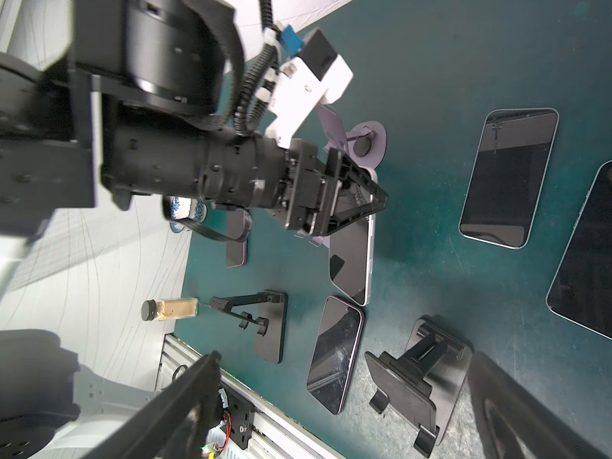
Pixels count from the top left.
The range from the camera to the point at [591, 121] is 22.5 cm.
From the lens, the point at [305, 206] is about 20.2 cm away.
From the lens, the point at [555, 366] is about 22.2 cm away.
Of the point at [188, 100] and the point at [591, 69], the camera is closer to the point at [188, 100].
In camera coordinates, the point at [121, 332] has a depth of 73.6 cm.
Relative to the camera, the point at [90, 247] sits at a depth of 68.3 cm.
